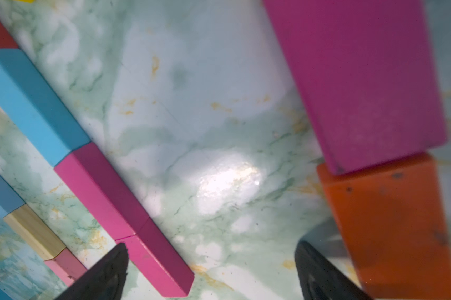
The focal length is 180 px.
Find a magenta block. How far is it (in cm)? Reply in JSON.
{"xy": [85, 171], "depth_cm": 10.2}
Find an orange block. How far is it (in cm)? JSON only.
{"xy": [385, 203], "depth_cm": 5.8}
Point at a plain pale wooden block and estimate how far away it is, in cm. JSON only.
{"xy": [24, 221], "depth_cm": 17.7}
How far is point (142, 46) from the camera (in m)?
0.077
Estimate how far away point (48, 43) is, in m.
0.090
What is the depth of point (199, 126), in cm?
8.4
